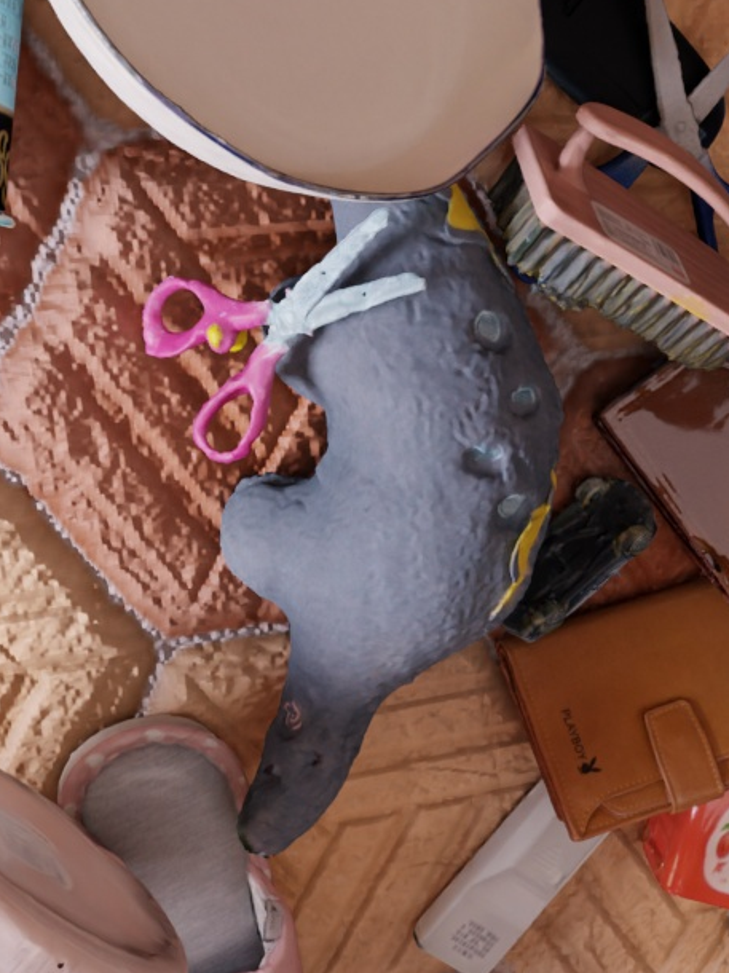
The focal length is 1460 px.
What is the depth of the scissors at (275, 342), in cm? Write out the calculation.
Edges: (159, 357), (411, 273)
Actual size across the line of sight ≈ 10.2 cm
Size in the image = √((411 - 159)² + (357 - 273)²) = 266 px
Distance = focal length · actual size / size in the image = 1460 · 10.2 / 266 = 56.0 cm
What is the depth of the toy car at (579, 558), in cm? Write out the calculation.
Edges: (637, 486), (509, 634)
Actual size across the line of sight ≈ 9.3 cm
Size in the image = √((637 - 509)² + (634 - 486)²) = 196 px
Distance = focal length · actual size / size in the image = 1460 · 9.3 / 196 = 69.3 cm
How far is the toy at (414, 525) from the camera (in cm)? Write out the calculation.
Edges: (482, 227), (248, 848)
Actual size across the line of sight ≈ 27.7 cm
Size in the image = √((482 - 248)² + (848 - 227)²) = 664 px
Distance = focal length · actual size / size in the image = 1460 · 27.7 / 664 = 60.9 cm
